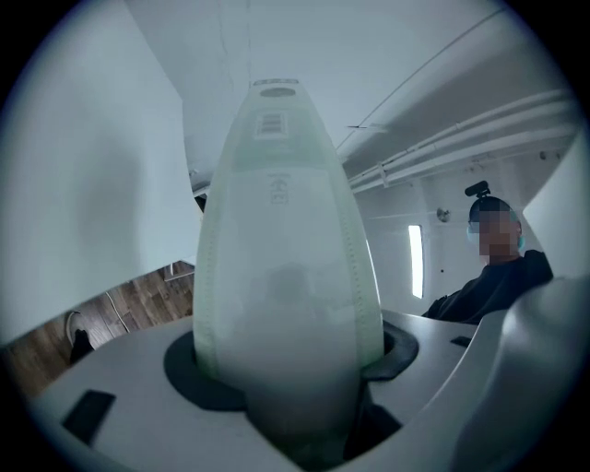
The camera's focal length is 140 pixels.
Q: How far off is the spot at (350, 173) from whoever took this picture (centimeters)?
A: I'd estimate 218.7 centimeters.
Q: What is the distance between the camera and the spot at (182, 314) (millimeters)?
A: Close to 921 millimeters.
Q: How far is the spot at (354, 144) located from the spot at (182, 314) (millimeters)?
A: Straight line: 2578 millimeters.
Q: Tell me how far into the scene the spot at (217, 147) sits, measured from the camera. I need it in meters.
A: The camera is 0.923 meters from the spot at (217, 147).
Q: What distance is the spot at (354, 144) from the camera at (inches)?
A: About 58.2 inches.
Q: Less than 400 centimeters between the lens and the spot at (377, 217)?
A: yes
